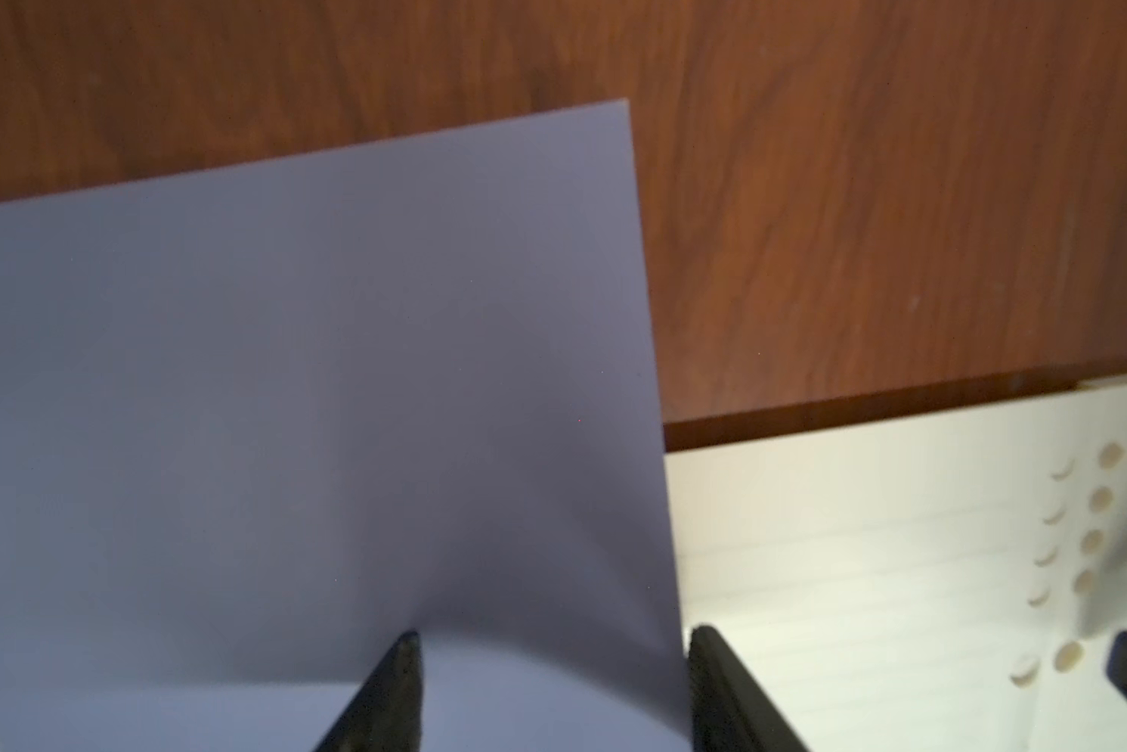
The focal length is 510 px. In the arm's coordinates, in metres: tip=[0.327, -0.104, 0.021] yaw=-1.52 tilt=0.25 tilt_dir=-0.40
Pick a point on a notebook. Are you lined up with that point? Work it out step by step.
Notebook: pixel (252, 416)
Spot straight below the gripper: (558, 606)
Error right in the picture ≈ -0.053 m
Error up in the picture ≈ 0.041 m
Picture right, in the arm's axes = (cos(yaw), sin(yaw)) = (cos(-1.52), sin(-1.52)) = (0.051, -0.999)
Picture up, in the arm's axes = (-sin(yaw), cos(yaw)) = (0.999, 0.051)
Move = error right × picture right + error up × picture up = -0.053 × (0.051, -0.999) + 0.041 × (0.999, 0.051) = (0.038, 0.055) m
New position = tip + move = (0.327, -0.104) + (0.038, 0.055) = (0.365, -0.049) m
Length of the move = √(0.038² + 0.055²) = 0.067 m
Lined up (within 0.02 m)? 0.067 ≥ 0.02, so no
